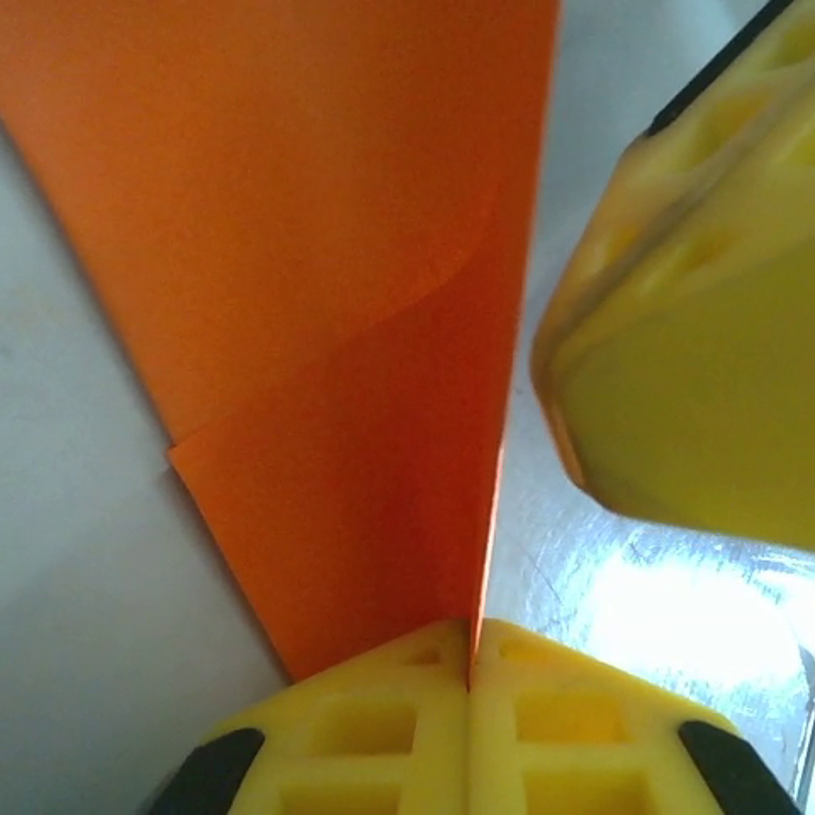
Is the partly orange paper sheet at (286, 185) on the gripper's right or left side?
Left.
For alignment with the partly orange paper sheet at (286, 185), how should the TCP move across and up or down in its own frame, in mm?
Left by 23 mm, up by 61 mm.
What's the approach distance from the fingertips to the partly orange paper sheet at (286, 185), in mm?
17 mm.
